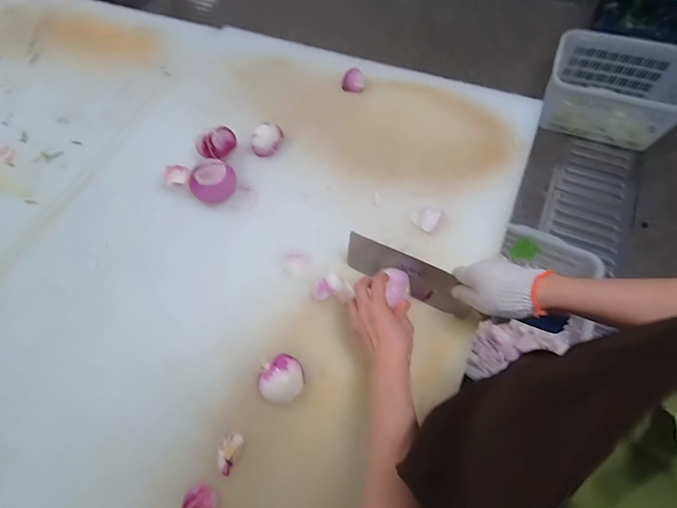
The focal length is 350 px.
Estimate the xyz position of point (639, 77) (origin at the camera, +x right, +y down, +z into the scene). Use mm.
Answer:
(1379, -809, 1585)

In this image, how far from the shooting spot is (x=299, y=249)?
59.6cm

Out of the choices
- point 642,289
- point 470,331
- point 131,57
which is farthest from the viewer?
point 131,57

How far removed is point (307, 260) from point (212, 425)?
28.5cm

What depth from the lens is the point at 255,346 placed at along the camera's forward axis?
54.8 centimetres

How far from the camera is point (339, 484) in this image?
17.57 inches

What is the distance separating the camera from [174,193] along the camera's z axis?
658 millimetres

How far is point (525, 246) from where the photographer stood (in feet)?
3.196

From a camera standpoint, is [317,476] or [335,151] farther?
[335,151]

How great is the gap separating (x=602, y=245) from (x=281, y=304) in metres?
1.410

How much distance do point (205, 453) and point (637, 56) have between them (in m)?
2.189

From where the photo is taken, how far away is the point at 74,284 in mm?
579

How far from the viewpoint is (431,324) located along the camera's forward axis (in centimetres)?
52.8

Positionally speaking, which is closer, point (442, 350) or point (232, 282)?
point (442, 350)

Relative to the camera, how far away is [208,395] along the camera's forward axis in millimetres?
528

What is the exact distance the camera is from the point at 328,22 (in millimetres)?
2352

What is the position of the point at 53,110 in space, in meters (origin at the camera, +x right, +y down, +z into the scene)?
(-0.654, -0.329, 0.792)

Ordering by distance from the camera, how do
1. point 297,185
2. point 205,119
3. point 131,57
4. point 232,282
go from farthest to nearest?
point 131,57 > point 205,119 > point 297,185 > point 232,282

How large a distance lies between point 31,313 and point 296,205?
0.460 metres

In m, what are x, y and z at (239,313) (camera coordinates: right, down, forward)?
(-0.165, 0.099, 0.572)

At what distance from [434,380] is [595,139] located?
162.4 cm

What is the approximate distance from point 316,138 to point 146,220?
1.191 ft
